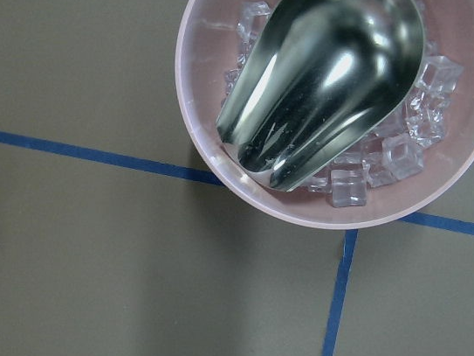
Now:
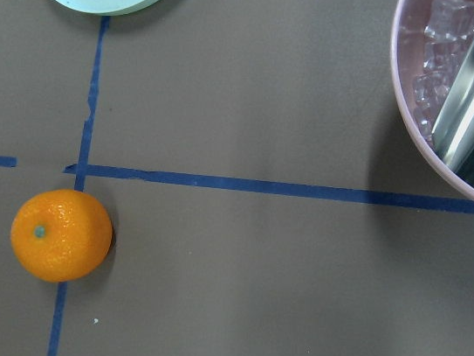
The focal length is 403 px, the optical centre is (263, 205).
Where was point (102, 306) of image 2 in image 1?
out of view
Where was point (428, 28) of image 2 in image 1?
[240, 25]
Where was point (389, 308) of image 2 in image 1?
[196, 273]
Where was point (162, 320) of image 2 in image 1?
out of view
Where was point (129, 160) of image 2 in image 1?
out of view
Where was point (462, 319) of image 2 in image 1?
[254, 287]
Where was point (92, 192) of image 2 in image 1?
out of view
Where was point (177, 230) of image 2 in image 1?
[6, 187]
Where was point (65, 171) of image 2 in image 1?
out of view
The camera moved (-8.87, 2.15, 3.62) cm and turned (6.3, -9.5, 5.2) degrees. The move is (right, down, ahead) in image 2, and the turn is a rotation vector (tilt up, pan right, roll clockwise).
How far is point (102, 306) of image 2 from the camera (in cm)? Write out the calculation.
Match in image 1: out of view, so can't triangulate
Estimated depth: about 35.4 cm
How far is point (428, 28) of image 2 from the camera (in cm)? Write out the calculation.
Match in image 1: (240, 25)
Lens distortion: small
Corrected for the turn = (240, 25) rotated by (-6.3, 9.5, -5.2) degrees = (293, 75)
Disparity in x = 293 - 428 = -135 px
Pixels from centre = 293 - 263 = 30 px
Depth = (focal length * move right - pixels from centre * move ahead) / disparity = (403 * (-8.87) - 30 * 3.62) / (-135) = (-3574.61 - 108.6) / (-135) = -3683.21 / (-135) = 27.3 cm
